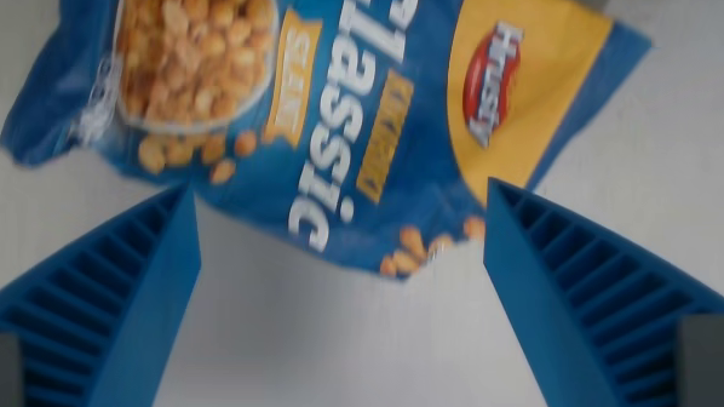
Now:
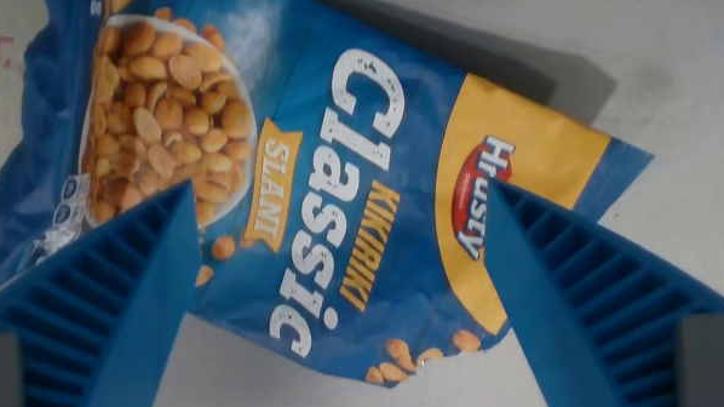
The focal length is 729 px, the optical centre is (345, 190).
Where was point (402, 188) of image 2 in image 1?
[416, 78]
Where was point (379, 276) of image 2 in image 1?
[393, 168]
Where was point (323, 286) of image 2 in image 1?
[340, 179]
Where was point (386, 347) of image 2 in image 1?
[400, 235]
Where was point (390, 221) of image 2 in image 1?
[404, 112]
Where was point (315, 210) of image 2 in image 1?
[333, 102]
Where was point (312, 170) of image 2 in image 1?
[331, 61]
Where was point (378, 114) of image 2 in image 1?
[394, 3]
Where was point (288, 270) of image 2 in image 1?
[307, 165]
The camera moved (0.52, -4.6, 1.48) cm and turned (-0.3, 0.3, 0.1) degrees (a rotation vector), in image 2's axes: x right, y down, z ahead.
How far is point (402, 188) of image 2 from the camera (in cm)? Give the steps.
In image 1: (416, 78)
Lens distortion: small
With the camera's turn undone = (416, 78) rotated by (0.3, -0.3, -0.1) degrees = (412, 74)
Parallax in y = 74 − 188 = -114 px
Pixels from centre = 74 − 190 = -116 px
Depth = (focal length × move down − pixels from centre × move ahead) ÷ parallax = (729 × (-4.6) − (-116) × 1.48) ÷ (-114) = (-3353.4 − (-171.68)) ÷ (-114) = -3181.72 ÷ (-114) = 27.9 cm
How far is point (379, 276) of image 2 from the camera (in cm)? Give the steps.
In image 1: (393, 168)
Lens distortion: small
With the camera's turn undone = (393, 168) rotated by (0.3, -0.3, -0.1) degrees = (389, 164)
Parallax in y = 164 − 276 = -112 px
Pixels from centre = 164 − 190 = -26 px
Depth = (focal length × move down − pixels from centre × move ahead) ÷ parallax = (729 × (-4.6) − (-26) × 1.48) ÷ (-112) = (-3353.4 − (-38.48)) ÷ (-112) = -3314.92 ÷ (-112) = 29.6 cm
